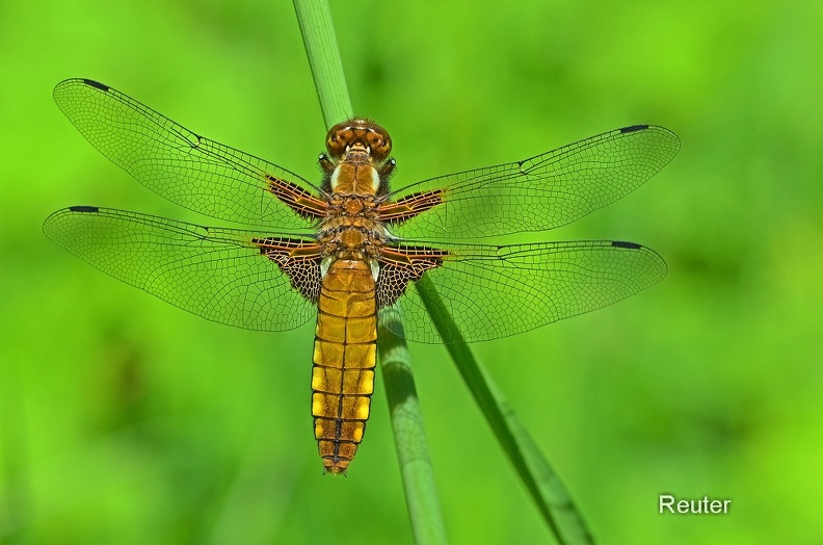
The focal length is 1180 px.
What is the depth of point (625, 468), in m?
0.162
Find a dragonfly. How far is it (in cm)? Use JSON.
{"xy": [355, 240], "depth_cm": 13.8}
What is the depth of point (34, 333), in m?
0.171
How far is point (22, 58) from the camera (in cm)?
18.6
